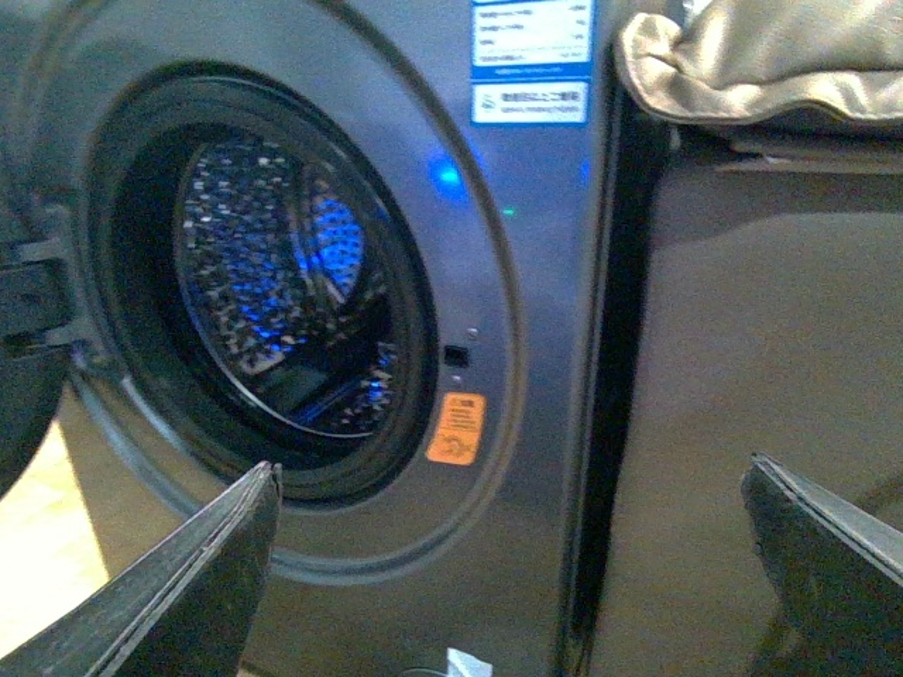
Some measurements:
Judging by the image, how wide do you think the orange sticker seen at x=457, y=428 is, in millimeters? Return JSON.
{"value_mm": 34}
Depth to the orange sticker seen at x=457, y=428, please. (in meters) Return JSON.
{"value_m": 0.406}
